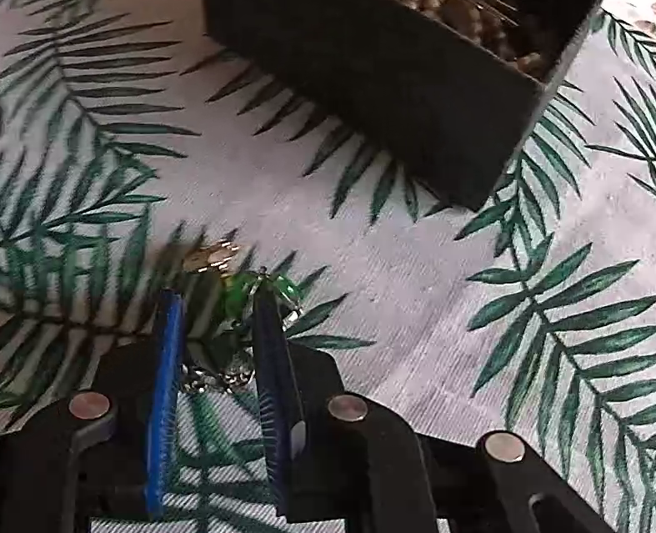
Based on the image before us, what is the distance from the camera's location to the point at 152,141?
162 mm

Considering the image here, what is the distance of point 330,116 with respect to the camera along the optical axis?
176 millimetres

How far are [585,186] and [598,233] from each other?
2.0 cm

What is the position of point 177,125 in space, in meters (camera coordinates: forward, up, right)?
(0.166, 0.048, -0.051)

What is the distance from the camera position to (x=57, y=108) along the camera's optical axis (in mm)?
164

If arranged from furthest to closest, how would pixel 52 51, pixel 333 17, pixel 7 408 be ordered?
1. pixel 52 51
2. pixel 333 17
3. pixel 7 408

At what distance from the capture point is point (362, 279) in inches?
5.83

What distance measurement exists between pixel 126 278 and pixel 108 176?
0.126 ft

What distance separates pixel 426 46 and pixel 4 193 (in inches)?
5.53

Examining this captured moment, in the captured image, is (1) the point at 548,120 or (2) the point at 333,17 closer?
(2) the point at 333,17

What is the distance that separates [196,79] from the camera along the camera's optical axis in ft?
0.58

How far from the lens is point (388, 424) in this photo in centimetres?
7.8

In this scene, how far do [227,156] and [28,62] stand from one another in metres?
0.10

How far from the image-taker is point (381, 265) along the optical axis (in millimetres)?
151

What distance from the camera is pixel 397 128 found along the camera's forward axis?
0.16 meters

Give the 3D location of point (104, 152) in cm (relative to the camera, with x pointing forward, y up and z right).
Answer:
(15.7, 3.8, -7.5)

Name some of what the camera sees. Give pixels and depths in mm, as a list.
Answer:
- black box [388,87]: 148 mm
- leaf-print bedspread [638,287]: 159 mm

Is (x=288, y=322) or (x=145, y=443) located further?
(x=288, y=322)
